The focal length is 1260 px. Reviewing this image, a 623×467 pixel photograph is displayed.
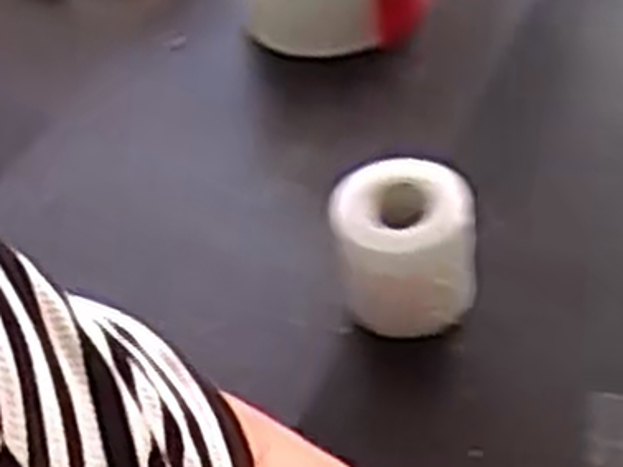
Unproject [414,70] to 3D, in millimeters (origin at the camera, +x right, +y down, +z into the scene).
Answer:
(64, -99, 789)

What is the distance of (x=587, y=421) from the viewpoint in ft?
1.962

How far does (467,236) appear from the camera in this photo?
0.628 metres

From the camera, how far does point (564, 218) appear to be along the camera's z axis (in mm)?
704

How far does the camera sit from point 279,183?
0.744 metres

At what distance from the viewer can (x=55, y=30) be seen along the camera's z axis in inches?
36.08

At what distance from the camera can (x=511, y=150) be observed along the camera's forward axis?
764 millimetres

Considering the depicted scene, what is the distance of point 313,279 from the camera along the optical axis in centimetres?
72.4

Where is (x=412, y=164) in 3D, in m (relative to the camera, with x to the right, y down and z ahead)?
(0.050, -0.034, 0.628)

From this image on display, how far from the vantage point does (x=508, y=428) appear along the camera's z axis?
61.5 centimetres

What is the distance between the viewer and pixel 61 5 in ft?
3.026

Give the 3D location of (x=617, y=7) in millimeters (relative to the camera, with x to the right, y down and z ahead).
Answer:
(205, -150, 853)
